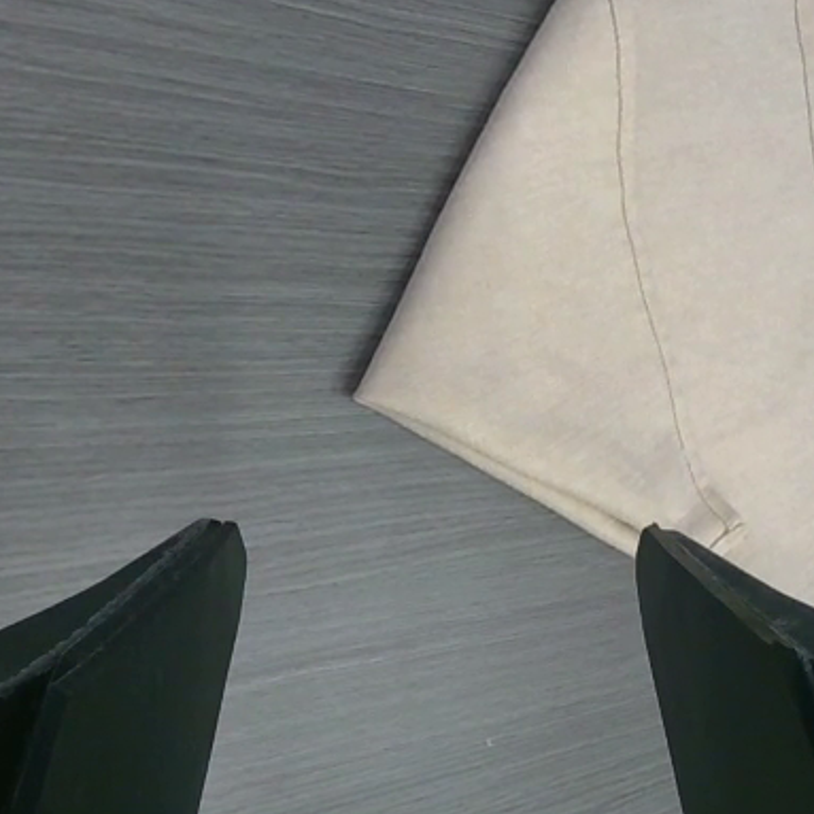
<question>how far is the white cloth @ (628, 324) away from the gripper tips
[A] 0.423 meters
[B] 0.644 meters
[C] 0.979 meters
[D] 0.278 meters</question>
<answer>[D] 0.278 meters</answer>
